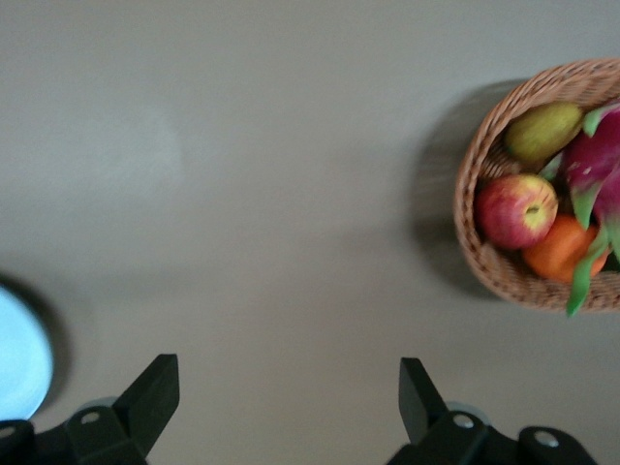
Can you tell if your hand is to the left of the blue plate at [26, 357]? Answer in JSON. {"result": false}
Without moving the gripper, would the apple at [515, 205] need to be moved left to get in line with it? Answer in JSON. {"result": true}
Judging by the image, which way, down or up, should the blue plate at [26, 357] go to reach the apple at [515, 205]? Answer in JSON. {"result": "up"}
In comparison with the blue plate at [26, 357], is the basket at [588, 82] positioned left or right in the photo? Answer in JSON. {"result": "right"}
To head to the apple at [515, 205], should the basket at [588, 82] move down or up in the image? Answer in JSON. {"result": "down"}
